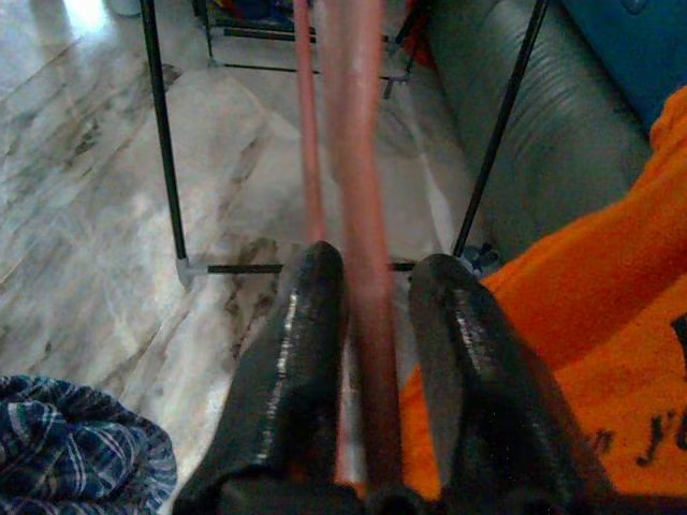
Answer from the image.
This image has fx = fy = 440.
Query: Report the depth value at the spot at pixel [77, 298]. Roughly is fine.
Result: 0.78m
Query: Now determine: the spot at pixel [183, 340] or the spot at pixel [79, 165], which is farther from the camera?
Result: The spot at pixel [79, 165]
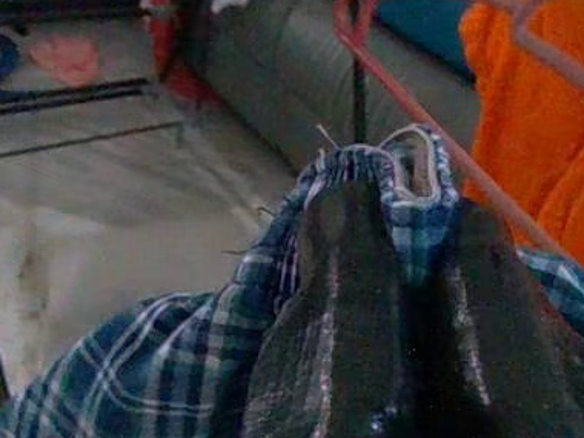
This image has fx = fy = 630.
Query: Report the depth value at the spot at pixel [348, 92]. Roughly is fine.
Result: 1.01m
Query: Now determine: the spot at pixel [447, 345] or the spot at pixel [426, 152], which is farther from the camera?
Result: The spot at pixel [426, 152]
